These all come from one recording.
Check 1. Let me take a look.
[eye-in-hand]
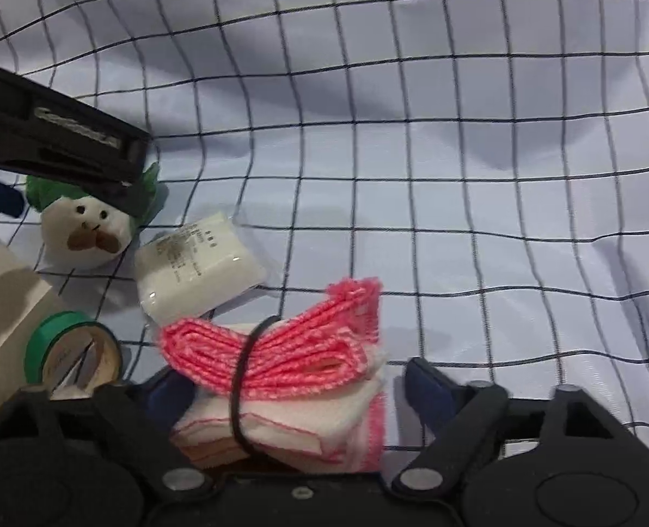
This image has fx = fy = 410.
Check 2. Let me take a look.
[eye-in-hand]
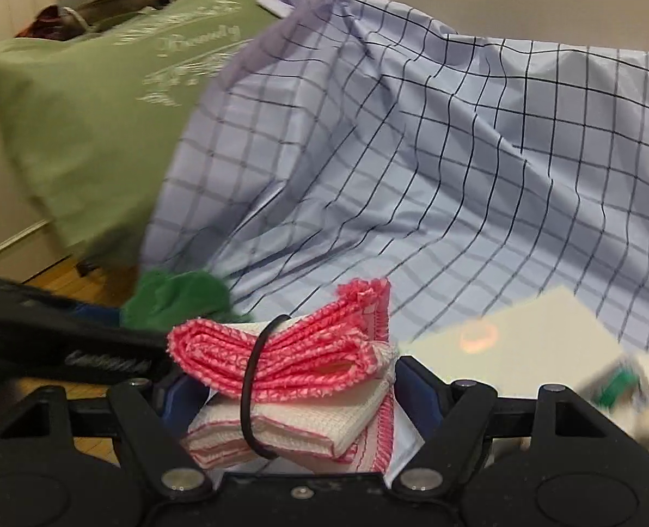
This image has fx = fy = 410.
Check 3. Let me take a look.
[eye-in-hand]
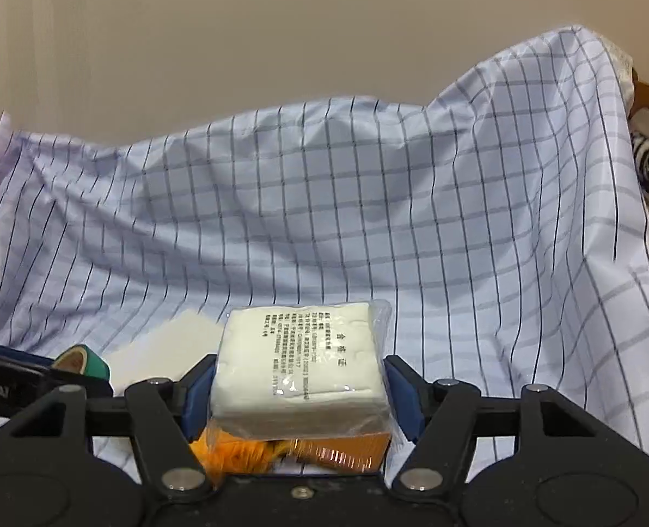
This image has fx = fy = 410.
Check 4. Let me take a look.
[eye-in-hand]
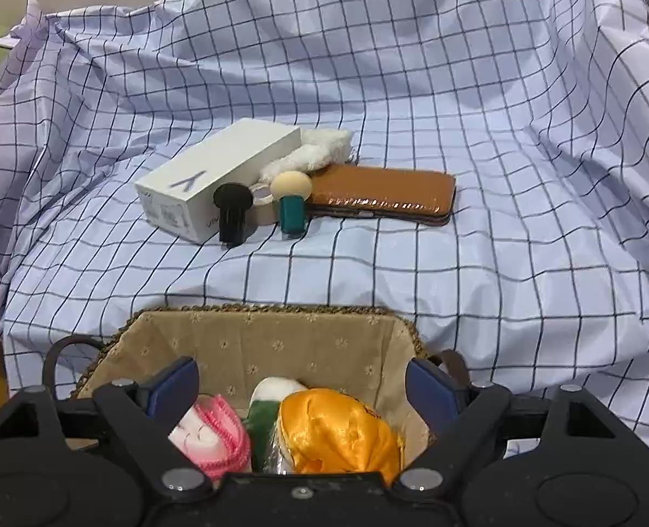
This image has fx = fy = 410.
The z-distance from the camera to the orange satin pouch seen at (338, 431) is 205 millimeters.
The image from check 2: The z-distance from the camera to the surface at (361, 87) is 486 millimeters.
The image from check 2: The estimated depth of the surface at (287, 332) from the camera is 113 millimeters.
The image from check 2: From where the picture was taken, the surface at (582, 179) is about 376 millimeters away.
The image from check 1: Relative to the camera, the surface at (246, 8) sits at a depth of 188 millimeters.
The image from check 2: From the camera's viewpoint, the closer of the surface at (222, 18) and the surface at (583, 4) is the surface at (583, 4).
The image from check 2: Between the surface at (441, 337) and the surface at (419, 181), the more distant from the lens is the surface at (419, 181).
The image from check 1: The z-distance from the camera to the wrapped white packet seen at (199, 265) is 186 millimeters.
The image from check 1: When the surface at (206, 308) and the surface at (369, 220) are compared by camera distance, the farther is the surface at (369, 220).
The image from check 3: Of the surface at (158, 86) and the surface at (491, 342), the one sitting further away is the surface at (158, 86).
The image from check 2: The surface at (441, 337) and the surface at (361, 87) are 346 millimeters apart.
